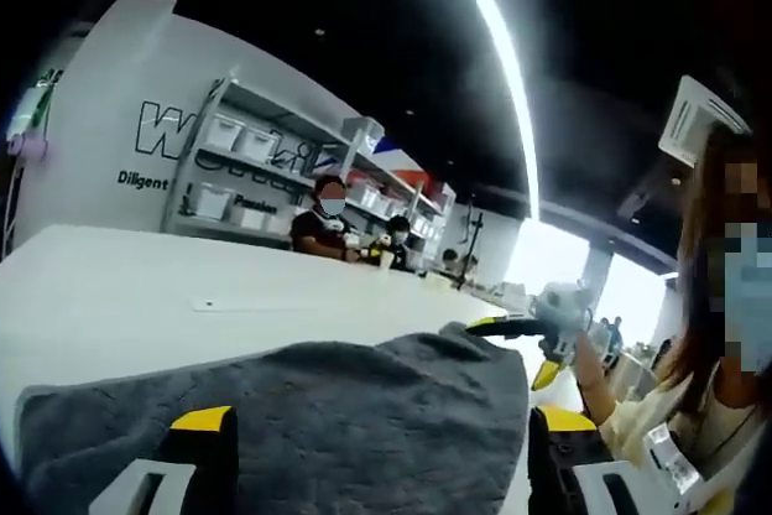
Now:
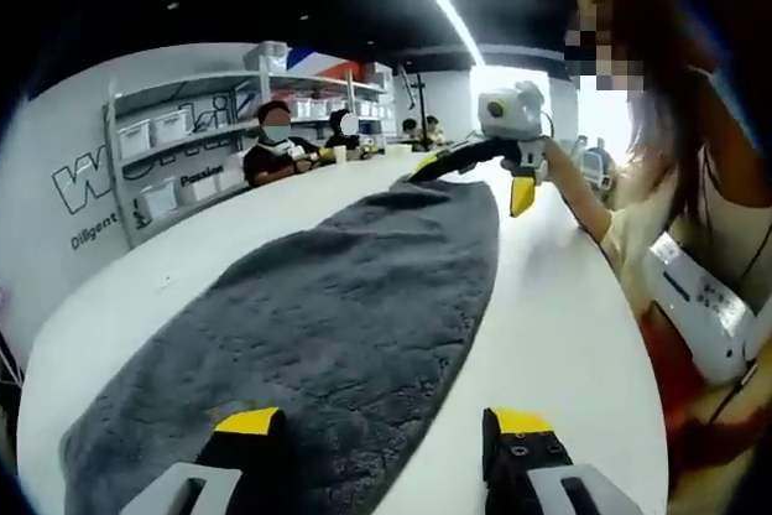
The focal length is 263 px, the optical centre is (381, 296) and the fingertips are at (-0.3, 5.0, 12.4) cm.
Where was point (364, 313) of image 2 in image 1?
[426, 456]
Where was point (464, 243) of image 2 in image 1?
[505, 413]
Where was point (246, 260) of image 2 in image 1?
[311, 349]
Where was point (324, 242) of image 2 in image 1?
[389, 369]
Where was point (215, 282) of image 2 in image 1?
[274, 353]
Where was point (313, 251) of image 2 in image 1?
[377, 373]
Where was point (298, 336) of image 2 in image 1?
[368, 459]
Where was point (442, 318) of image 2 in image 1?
[493, 480]
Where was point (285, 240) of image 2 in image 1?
[353, 349]
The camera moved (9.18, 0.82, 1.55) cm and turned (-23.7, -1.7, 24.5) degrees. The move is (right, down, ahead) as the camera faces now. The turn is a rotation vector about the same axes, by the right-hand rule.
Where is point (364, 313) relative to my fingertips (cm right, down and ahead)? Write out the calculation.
Match in image 1: (426, 456)
Lens distortion: too large to triangulate
Depth ≈ 19.9 cm
Right of the camera = (x − centre x) × depth / focal length = (364 − 381) × 19.9 / 263 = -1.3 cm
Down from the camera = (y − centre y) × depth / focal length = (313 − 296) × 19.9 / 263 = 1.3 cm
From the fingertips = (right, down, depth) − fingertips = (-1.3, 1.3, 19.9) − (-0.3, 5.0, 12.4) = (-1.0, -3.7, 7.5) cm
Between the fingers? no
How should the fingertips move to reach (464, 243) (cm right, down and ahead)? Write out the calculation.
Match in image 1: (505, 413)
Lens distortion: too large to triangulate
Depth ≈ 28.9 cm
Right of the camera ≈ 9.6 cm
Down from the camera ≈ -6.2 cm
From the fingertips = (right, down, depth) − fingertips = (9.6, -6.2, 28.9) − (-0.3, 5.0, 12.4) = (9.9, -11.2, 16.5) cm
Between the fingers? no
